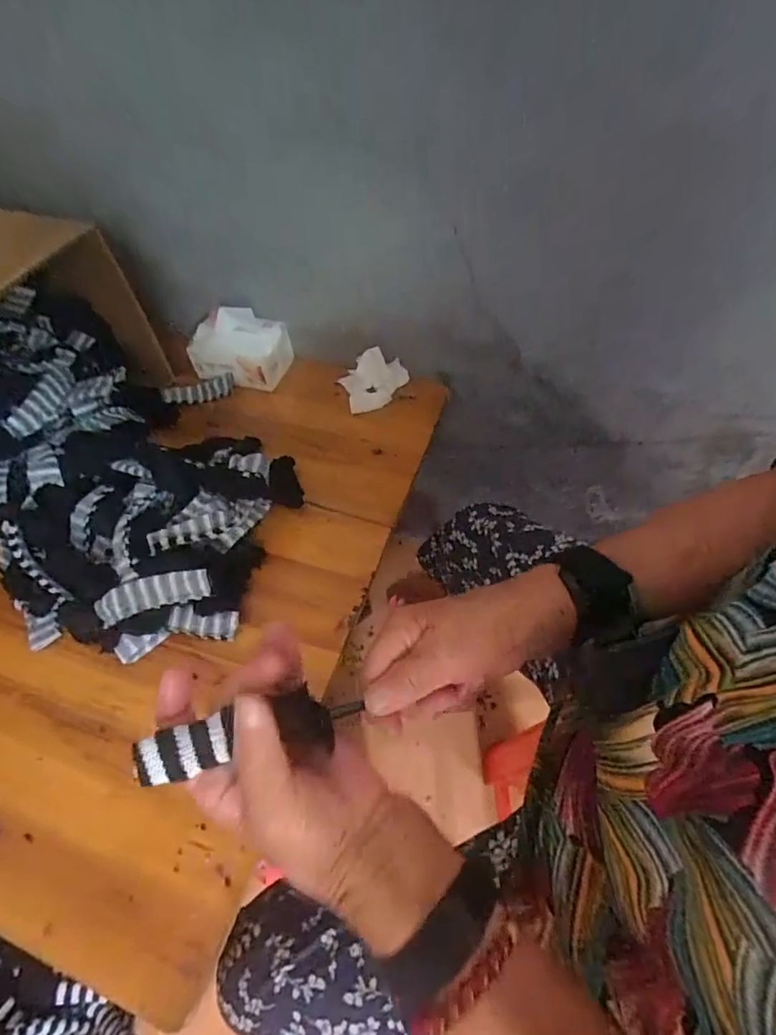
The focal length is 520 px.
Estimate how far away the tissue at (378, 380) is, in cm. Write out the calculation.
Endpoints: (399, 359), (350, 411)
Real span ≈ 10.6 cm
Apparent span = √((399 - 350)² + (411 - 359)²) = 71 px
Depth = focal length · real span / apparent span = 520 · 10.6 / 71 = 77.6 cm
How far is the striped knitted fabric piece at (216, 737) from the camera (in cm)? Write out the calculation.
Endpoints: (135, 771), (331, 717)
Real span ≈ 10.6 cm
Apparent span = √((331 - 135)² + (771 - 717)²) = 203 px
Depth = focal length · real span / apparent span = 520 · 10.6 / 203 = 27.2 cm
